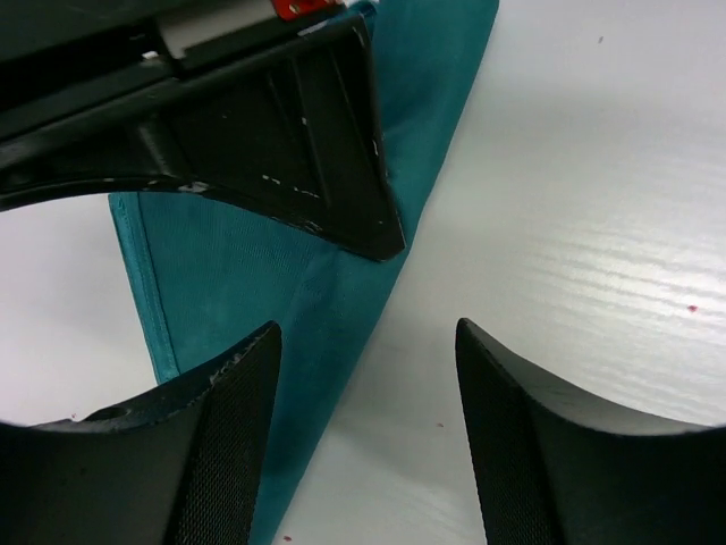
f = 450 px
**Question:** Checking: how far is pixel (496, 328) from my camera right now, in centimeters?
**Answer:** I'd estimate 17.1 cm.

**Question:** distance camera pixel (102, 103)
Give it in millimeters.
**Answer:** I'd estimate 96 mm.

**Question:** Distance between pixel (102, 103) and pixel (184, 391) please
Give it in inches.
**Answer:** Close to 2.5 in.

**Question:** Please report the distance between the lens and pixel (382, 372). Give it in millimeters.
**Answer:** I'd estimate 184 mm.

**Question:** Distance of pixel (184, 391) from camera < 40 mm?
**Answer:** No.

